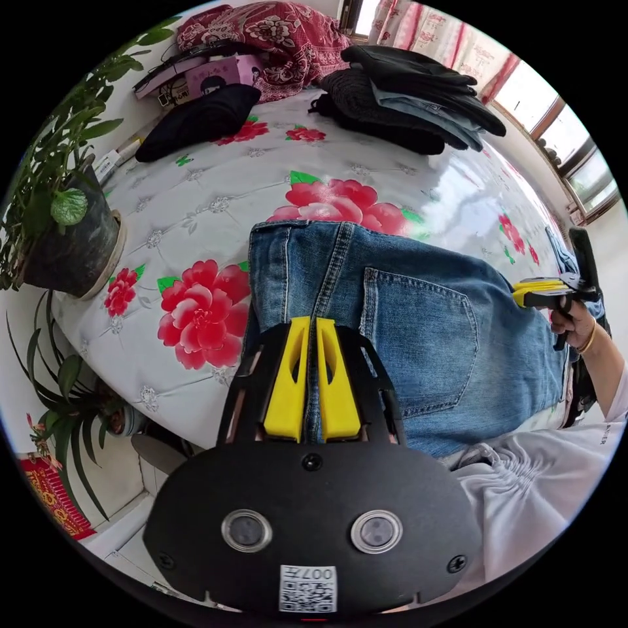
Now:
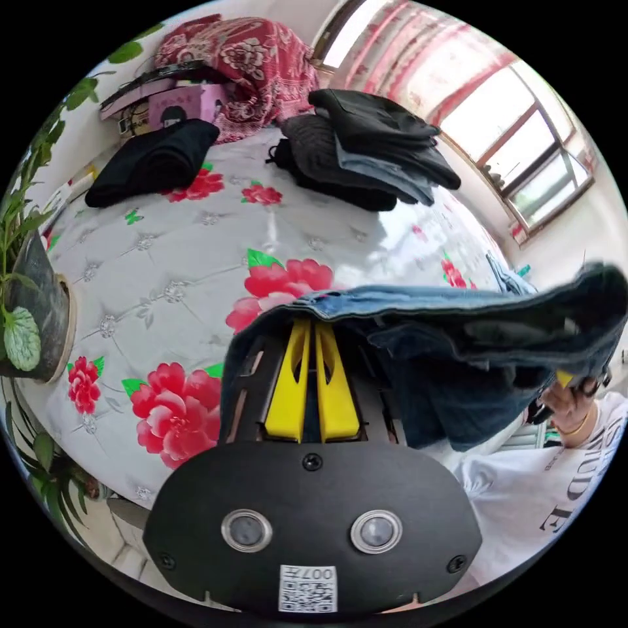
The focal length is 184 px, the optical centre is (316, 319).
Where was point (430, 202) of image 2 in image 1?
[479, 147]
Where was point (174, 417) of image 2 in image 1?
[199, 309]
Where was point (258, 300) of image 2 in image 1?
[298, 208]
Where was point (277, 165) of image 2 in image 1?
[320, 114]
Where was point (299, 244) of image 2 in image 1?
[342, 168]
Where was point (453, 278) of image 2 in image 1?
[510, 233]
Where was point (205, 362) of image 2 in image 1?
[239, 258]
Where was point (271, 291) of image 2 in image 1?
[311, 202]
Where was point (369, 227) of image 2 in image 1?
[418, 165]
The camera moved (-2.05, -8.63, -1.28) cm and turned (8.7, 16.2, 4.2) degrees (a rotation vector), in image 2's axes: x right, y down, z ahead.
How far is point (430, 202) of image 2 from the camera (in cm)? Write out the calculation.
Same point in image 1: (479, 147)
Lens distortion: too large to triangulate
Estimated depth ≈ 36.9 cm
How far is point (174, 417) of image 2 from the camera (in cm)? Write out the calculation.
Same point in image 1: (199, 309)
Lens distortion: too large to triangulate
Estimated depth ≈ 15.4 cm
